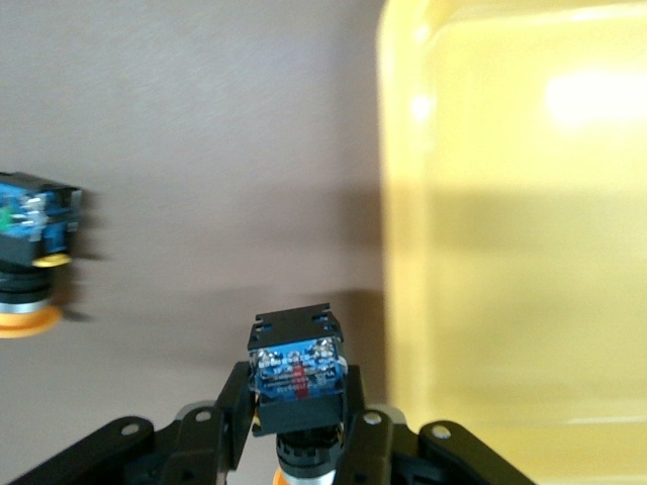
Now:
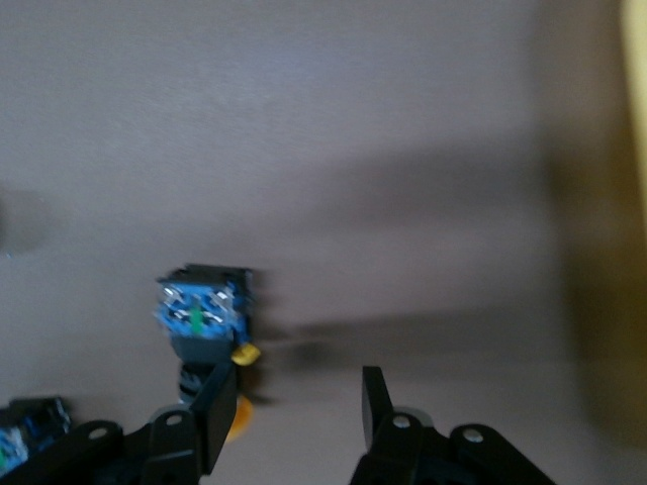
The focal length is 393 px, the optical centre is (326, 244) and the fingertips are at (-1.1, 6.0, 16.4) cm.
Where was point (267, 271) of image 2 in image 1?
[96, 193]
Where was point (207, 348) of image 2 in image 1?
[7, 246]
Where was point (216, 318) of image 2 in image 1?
[25, 221]
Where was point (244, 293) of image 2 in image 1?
[63, 204]
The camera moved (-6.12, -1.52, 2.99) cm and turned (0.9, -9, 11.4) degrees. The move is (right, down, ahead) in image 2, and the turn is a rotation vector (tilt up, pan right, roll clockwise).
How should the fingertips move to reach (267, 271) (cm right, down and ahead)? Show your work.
In image 1: (96, 193)
Lens distortion: small
Corrected for the turn = (96, 193) rotated by (-0.9, 9, -11.4) degrees = (168, 240)
Shift in x = 168 - 267 = -99 px
Pixels from centre = 168 - 326 = -158 px
Depth = (focal length * move right - pixels from centre * move ahead) / shift = (393 * (-6.12) - (-158) * 2.99) / (-99) = (-2405.16 - (-472.42)) / (-99) = -1932.74 / (-99) = 19.5 cm
Right of the camera = (x - centre x) * depth / focal length = (267 - 326) * 19.5 / 393 = -2.9 cm
Down from the camera = (y - centre y) * depth / focal length = (271 - 244) * 19.5 / 393 = 1.3 cm
From the fingertips = (right, down, depth) - fingertips = (-2.9, 1.3, 19.5) - (-1.1, 6.0, 16.4) = (-1.8, -4.7, 3.1) cm
Between the fingers? no
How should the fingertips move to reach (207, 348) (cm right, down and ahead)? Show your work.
In image 1: (7, 246)
Lens distortion: small
Corrected for the turn = (7, 246) rotated by (-0.9, 9, -11.4) degrees = (104, 303)
Shift in x = 104 - 207 = -103 px
Pixels from centre = 104 - 326 = -222 px
Depth = (focal length * move right - pixels from centre * move ahead) / shift = (393 * (-6.12) - (-222) * 2.99) / (-103) = (-2405.16 - (-663.78)) / (-103) = -1741.38 / (-103) = 16.9 cm
Right of the camera = (x - centre x) * depth / focal length = (207 - 326) * 16.9 / 393 = -5.1 cm
Down from the camera = (y - centre y) * depth / focal length = (348 - 244) * 16.9 / 393 = 4.5 cm
From the fingertips = (right, down, depth) - fingertips = (-5.1, 4.5, 16.9) - (-1.1, 6.0, 16.4) = (-4.0, -1.5, 0.5) cm
Between the fingers? maybe
